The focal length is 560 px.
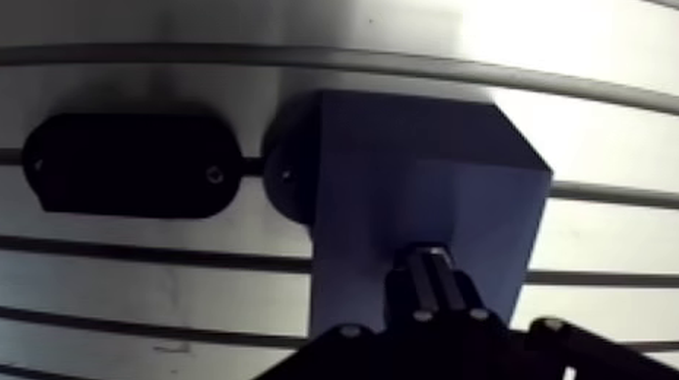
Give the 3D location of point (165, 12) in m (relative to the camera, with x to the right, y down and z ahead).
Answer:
(-0.069, -0.072, 0.211)

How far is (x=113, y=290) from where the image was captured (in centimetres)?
27.2

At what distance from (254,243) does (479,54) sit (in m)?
0.132

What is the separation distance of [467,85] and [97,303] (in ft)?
0.708

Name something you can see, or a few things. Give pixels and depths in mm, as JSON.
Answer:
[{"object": "blue block", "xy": [418, 183], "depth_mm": 171}, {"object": "black oval fixture", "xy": [126, 165], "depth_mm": 229}]

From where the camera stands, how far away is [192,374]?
0.299 meters

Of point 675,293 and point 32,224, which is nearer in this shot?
point 32,224

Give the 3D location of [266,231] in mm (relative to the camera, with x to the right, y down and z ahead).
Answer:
(-34, 19, 257)

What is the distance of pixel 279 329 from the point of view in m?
0.284

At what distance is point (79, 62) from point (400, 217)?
0.156 m

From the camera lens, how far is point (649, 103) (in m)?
0.237

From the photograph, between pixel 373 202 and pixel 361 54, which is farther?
pixel 361 54

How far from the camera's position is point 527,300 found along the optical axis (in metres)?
0.280

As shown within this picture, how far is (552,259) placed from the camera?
0.877 feet

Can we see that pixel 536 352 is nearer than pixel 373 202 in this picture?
Yes

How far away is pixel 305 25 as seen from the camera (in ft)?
0.709

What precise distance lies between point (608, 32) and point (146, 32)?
0.639 feet

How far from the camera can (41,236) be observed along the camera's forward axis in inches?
10.09
